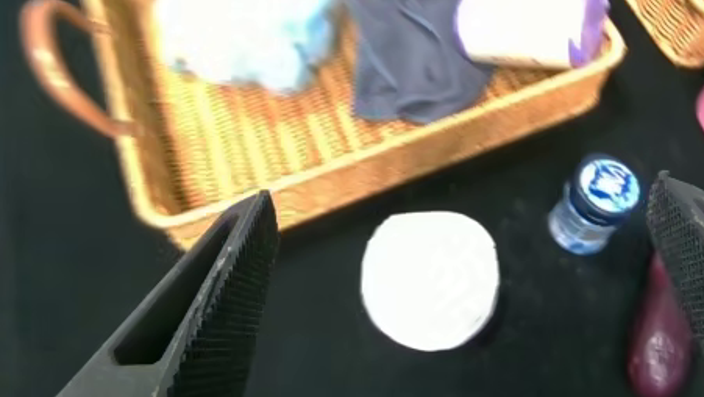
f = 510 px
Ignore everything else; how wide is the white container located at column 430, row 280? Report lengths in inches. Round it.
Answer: 4 inches or so.
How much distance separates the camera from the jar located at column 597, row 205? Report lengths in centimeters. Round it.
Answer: I'd say 34 centimeters.
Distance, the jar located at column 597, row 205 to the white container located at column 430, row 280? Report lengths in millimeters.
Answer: It's about 131 millimeters.
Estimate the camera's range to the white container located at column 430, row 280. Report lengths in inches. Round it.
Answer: Roughly 15 inches from the viewpoint.
